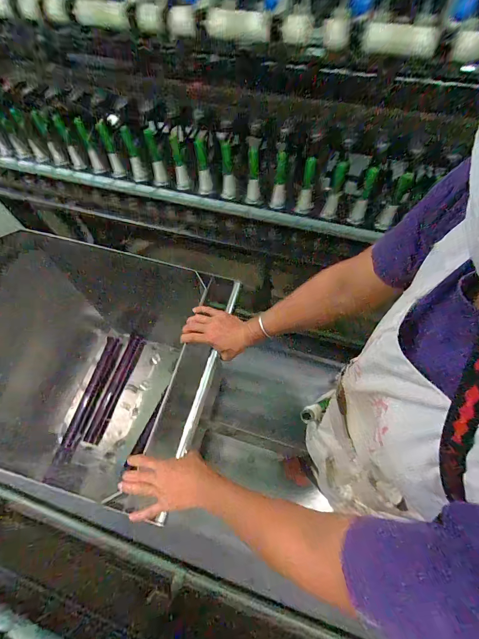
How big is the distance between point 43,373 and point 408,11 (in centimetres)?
146.7

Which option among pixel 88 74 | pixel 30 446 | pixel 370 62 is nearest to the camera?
pixel 370 62

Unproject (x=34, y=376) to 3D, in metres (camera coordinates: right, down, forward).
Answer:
(-0.802, 0.224, 1.211)

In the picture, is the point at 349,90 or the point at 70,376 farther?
the point at 70,376

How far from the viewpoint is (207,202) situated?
89.3 centimetres

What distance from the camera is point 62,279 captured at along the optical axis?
3.656ft

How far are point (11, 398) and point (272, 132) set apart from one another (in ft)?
4.15

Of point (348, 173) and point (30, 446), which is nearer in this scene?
point (348, 173)

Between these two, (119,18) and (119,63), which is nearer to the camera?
(119,18)

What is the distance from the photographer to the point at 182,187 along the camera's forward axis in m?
0.90

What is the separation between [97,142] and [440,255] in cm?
102.7

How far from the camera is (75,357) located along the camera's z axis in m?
1.28

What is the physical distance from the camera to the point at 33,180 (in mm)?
1051

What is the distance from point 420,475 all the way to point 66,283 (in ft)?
3.94

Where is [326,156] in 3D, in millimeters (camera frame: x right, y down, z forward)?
(197, -370, 702)

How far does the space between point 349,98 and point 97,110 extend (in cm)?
68.8

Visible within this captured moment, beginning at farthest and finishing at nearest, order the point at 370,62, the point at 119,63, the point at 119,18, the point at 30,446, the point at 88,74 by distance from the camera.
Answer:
1. the point at 30,446
2. the point at 88,74
3. the point at 119,63
4. the point at 119,18
5. the point at 370,62

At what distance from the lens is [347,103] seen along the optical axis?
2.000ft

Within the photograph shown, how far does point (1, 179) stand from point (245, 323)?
1.19 meters

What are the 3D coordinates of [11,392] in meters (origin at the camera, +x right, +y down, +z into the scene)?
(-0.856, 0.275, 1.163)

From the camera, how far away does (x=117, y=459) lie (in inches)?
45.35

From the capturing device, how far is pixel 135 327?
1.33m

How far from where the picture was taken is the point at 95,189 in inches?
41.22
